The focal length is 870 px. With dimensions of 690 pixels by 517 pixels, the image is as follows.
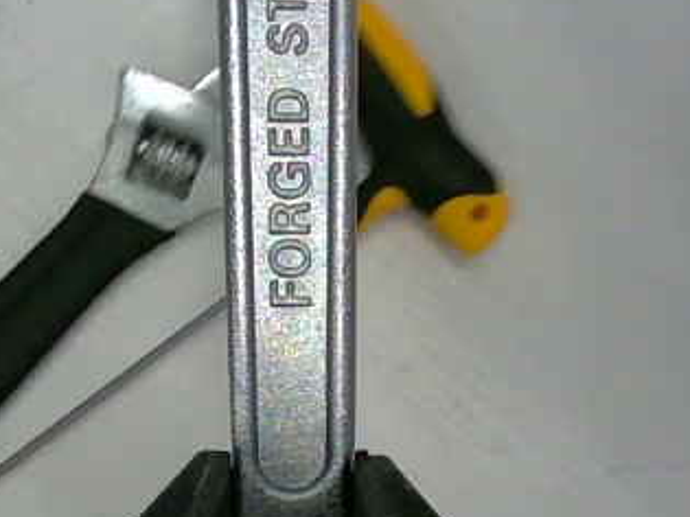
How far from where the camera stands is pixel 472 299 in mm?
236

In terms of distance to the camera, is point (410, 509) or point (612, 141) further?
point (612, 141)

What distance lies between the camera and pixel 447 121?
0.720 feet

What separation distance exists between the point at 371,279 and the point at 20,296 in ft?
0.293

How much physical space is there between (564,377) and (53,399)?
13.9cm

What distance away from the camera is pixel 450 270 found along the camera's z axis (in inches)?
9.21

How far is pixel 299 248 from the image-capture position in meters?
0.137

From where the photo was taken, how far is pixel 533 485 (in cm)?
24.3

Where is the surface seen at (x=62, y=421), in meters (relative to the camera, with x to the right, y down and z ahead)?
(-0.073, 0.042, 0.215)

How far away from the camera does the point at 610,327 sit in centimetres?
24.4

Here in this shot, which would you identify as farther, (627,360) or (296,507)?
(627,360)

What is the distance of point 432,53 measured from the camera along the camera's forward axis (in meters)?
0.229

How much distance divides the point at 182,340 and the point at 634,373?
12.6 centimetres

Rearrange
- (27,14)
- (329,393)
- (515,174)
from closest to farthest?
1. (329,393)
2. (27,14)
3. (515,174)

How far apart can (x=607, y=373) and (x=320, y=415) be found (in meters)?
0.132

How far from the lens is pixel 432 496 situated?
23.8 centimetres

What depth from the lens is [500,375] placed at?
0.239m

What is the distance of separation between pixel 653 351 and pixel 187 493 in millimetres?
170

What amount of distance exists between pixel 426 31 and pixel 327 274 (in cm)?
11.1

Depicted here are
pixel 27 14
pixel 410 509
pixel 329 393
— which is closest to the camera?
pixel 410 509

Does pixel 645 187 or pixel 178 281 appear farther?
pixel 645 187

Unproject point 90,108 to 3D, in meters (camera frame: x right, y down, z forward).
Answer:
(-0.063, -0.037, 0.213)

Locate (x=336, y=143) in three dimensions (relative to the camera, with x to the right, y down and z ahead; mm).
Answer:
(-2, -18, 137)
